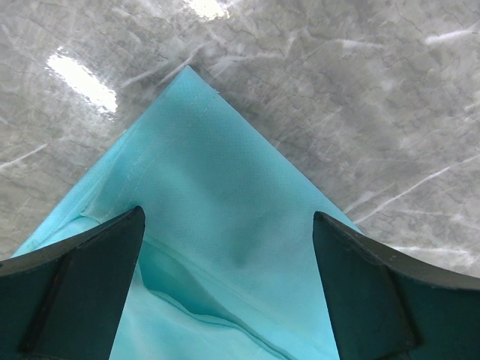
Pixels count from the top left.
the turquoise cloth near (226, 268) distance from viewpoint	17.9 cm
